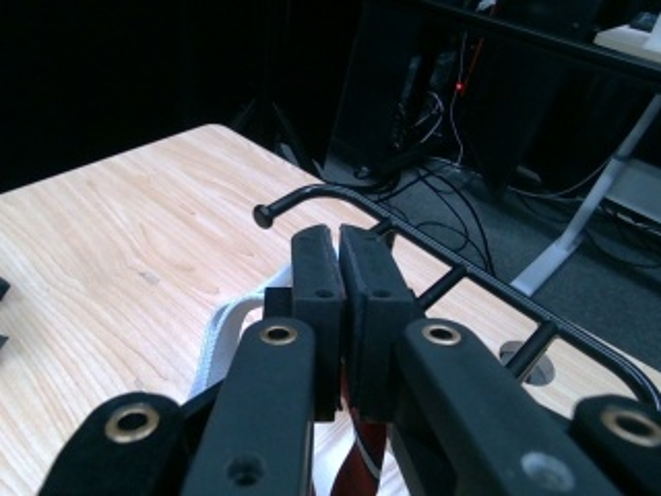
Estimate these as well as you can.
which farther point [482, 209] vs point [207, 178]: point [482, 209]
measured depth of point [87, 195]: 20.7 inches
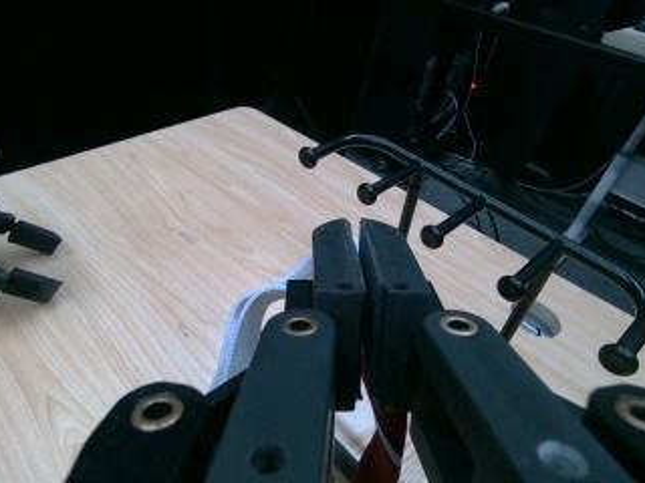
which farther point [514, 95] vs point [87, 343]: point [514, 95]
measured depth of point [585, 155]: 71.2 inches
